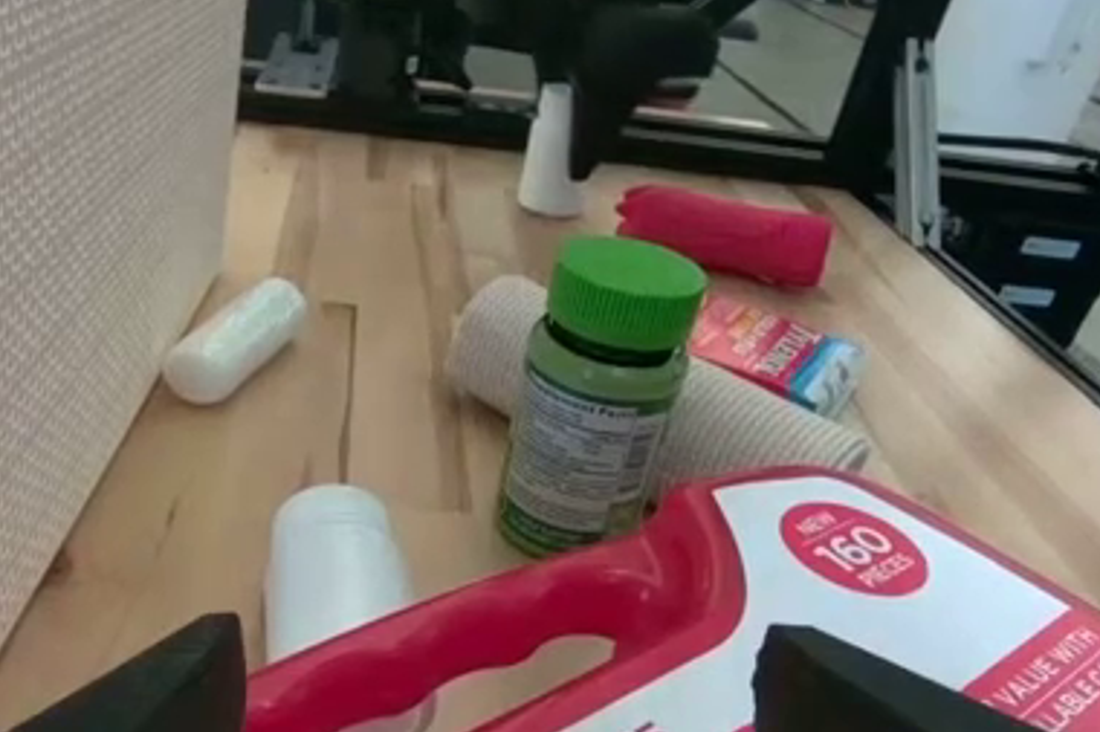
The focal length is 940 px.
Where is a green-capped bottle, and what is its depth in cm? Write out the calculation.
Pixel: (603, 363)
Edge pixels: (525, 383), (666, 416)
Size in the image = √((666 - 525)² + (416 - 383)²) = 145 px
Actual size ≈ 5.1 cm
Depth = focal length · actual size / size in the image = 940 · 5.1 / 145 = 33.1 cm
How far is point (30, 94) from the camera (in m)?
0.230
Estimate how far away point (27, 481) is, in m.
0.284
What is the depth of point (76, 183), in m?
0.274
